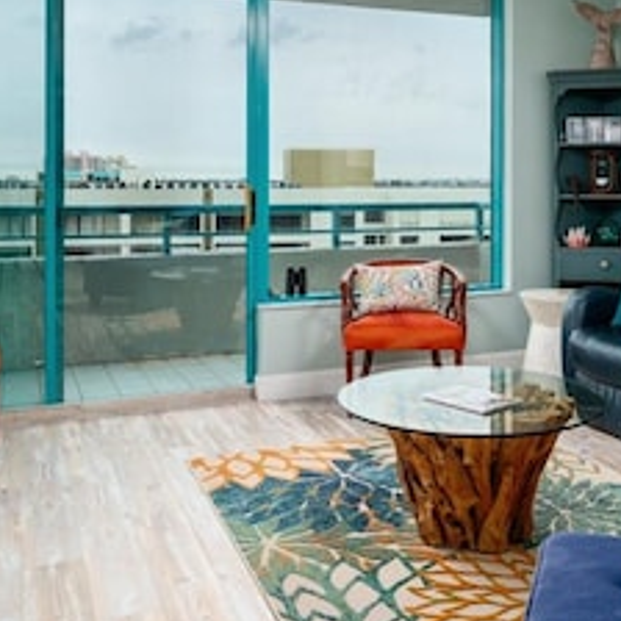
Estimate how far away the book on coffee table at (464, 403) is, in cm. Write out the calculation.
Edges: (428, 392), (512, 408)
True size ≈ 29.4 cm
Size in the image = √((512 − 428)² + (408 − 392)²) = 86 px
Focal length ≈ 860 px
Distance from the camera = focal length × true size / size in the image = 860 × 29.4 / 86 = 294.0 cm
